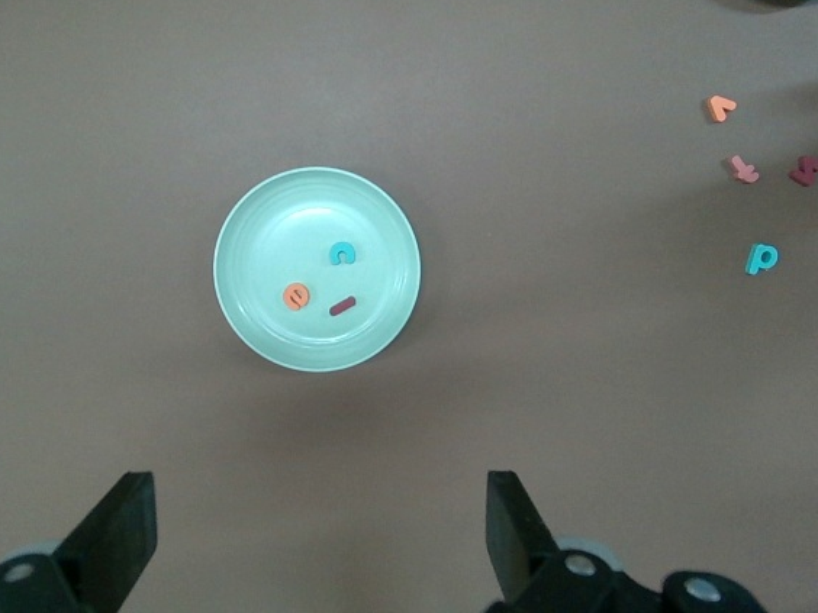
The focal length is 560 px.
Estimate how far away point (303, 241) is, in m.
0.55
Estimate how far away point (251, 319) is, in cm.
55.0
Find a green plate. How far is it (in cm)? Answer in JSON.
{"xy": [282, 232], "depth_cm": 54.8}
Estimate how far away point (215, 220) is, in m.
0.55
